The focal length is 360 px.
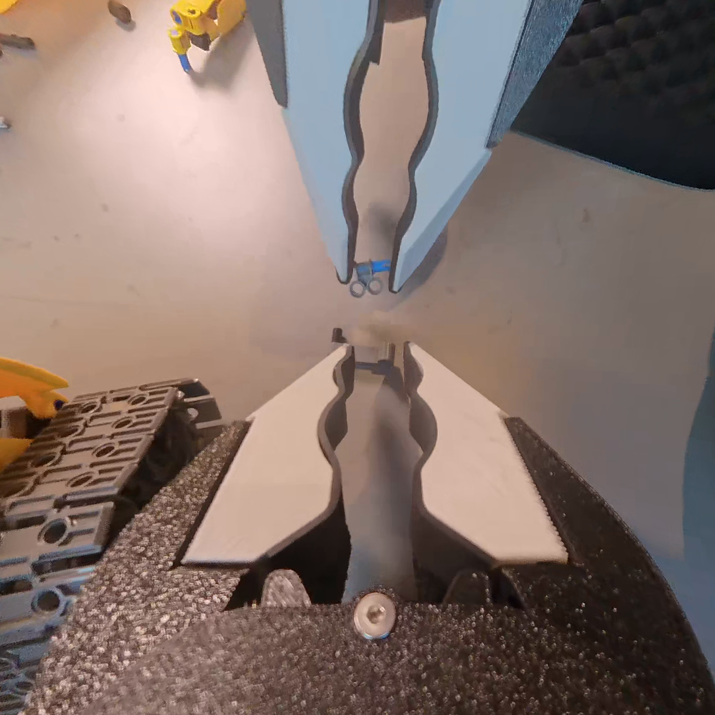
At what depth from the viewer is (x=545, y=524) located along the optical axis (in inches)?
2.52

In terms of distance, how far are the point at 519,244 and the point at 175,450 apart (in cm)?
18.9

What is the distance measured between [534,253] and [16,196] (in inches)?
10.48

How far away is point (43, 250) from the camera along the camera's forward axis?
19.8 centimetres

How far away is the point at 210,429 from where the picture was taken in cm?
16.6

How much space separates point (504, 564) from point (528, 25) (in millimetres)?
137

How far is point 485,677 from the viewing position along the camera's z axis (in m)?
0.041

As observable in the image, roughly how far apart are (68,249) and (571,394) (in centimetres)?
25.6

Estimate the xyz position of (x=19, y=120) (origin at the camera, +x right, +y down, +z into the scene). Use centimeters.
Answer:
(-17.7, -12.3, 22.0)

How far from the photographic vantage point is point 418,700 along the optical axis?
0.040 metres

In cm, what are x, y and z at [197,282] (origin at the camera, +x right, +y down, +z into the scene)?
(-7.7, -3.5, 19.0)

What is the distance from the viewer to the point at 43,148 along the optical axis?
0.704 feet

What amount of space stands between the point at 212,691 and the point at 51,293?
0.208m

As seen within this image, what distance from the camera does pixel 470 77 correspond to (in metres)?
0.112

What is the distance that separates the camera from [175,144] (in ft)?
0.696

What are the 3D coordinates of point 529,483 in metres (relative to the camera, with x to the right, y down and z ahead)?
(0.037, 0.028, 0.073)

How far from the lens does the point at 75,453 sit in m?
0.111

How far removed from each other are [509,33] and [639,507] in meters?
0.184
